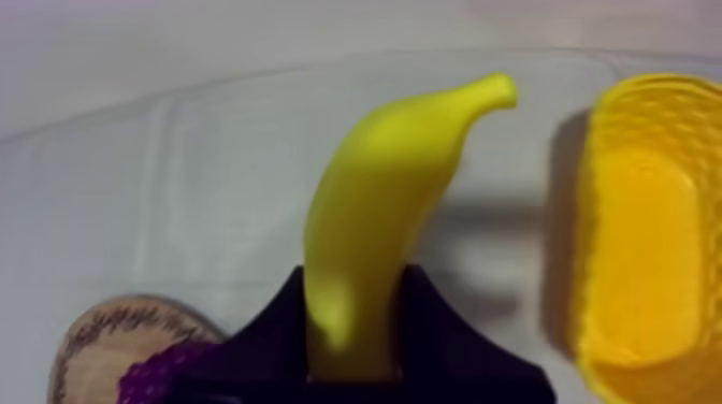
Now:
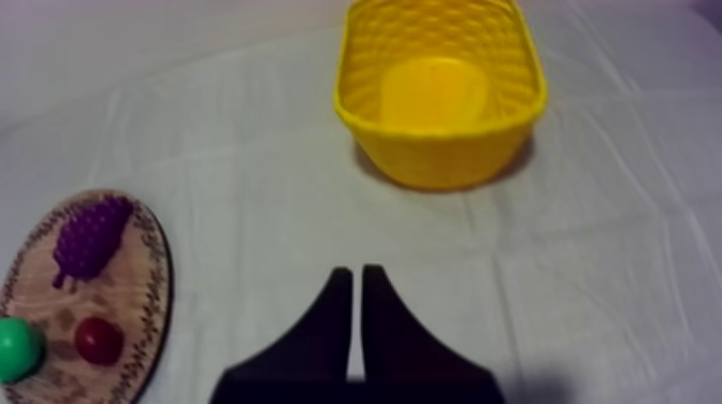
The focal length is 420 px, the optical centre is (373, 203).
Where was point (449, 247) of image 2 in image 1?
out of view
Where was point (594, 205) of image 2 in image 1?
out of view
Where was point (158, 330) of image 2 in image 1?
out of view
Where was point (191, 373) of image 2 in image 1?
out of view
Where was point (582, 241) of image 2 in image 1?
out of view
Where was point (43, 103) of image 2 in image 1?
[52, 109]
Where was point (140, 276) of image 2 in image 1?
out of view
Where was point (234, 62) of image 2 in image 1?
[348, 91]
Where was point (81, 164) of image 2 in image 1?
[120, 235]
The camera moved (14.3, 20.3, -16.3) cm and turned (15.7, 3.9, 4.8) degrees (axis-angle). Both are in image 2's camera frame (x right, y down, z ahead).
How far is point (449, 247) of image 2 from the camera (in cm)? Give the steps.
Match in image 1: out of view, so can't triangulate
Estimated depth: about 36.8 cm
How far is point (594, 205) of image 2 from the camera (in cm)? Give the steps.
Match in image 1: out of view, so can't triangulate
Estimated depth: about 37.3 cm
